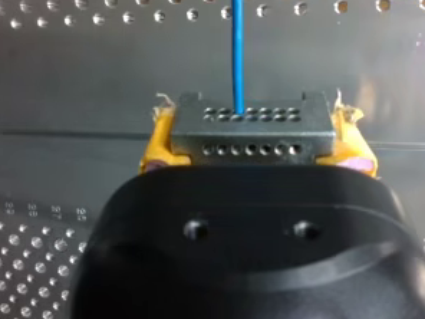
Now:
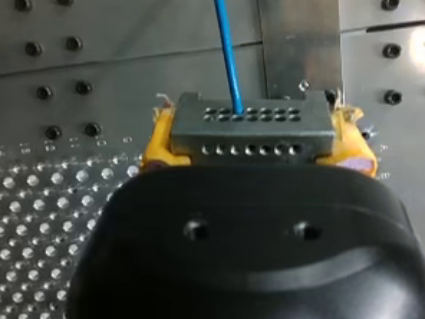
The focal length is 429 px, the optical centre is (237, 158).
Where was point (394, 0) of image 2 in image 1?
out of view
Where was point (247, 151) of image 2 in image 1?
moved
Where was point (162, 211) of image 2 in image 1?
on the gripper
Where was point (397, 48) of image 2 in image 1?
out of view
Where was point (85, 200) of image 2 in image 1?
out of view
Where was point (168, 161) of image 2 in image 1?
moved
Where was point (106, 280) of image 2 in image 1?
on the gripper
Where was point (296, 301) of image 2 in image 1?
on the gripper
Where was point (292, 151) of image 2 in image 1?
moved
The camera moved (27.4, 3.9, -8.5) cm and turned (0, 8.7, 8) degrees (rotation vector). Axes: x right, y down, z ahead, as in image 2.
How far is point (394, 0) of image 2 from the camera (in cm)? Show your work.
In image 1: out of view, so can't triangulate
Depth by eye: about 27.5 cm
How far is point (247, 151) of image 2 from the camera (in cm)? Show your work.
In image 1: it moved, so can't triangulate
Depth by eye: about 12.5 cm
